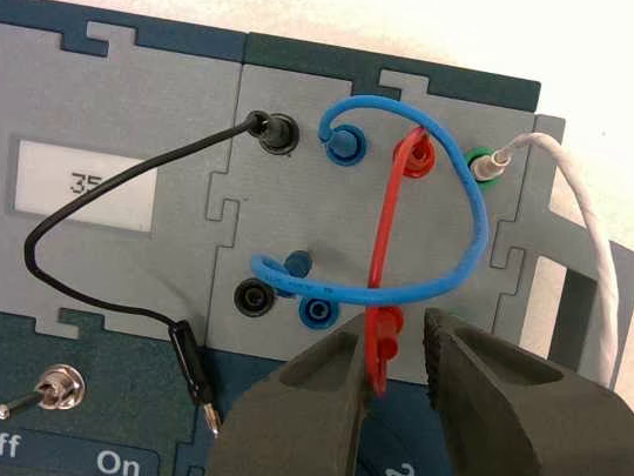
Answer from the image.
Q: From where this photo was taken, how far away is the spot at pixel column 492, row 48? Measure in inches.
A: Roughly 8.2in.
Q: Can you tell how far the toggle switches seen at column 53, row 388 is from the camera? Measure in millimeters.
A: Roughly 184mm.
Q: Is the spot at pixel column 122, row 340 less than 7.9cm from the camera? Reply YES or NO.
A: NO.
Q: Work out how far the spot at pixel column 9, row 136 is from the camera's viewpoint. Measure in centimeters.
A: Roughly 18.2cm.
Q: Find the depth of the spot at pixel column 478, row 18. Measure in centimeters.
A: Roughly 20.6cm.
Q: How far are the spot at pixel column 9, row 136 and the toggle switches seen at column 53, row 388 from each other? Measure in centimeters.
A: Roughly 8.9cm.
